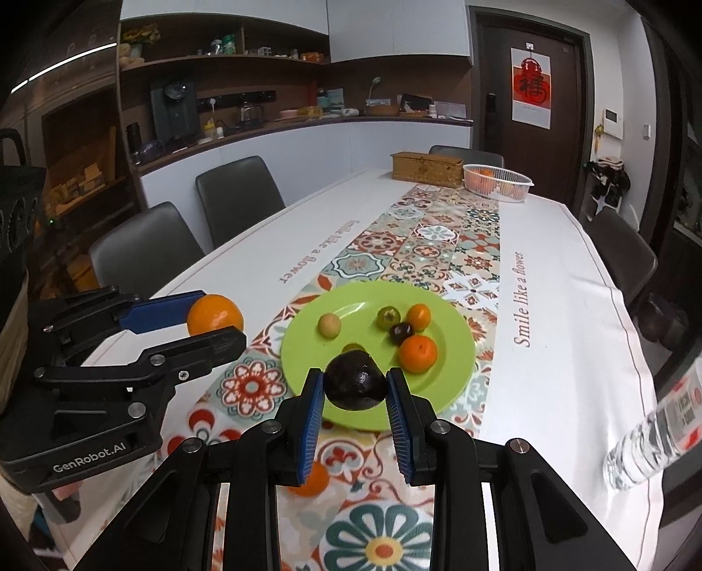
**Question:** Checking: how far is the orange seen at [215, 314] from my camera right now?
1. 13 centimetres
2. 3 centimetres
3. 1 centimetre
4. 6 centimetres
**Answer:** 1

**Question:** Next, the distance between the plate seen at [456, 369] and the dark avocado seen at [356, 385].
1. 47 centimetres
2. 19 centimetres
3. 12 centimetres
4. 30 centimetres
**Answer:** 2

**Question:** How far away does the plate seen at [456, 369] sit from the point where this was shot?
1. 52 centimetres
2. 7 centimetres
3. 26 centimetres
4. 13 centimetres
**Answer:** 3

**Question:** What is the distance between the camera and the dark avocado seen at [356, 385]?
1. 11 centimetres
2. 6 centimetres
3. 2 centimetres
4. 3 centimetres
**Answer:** 1

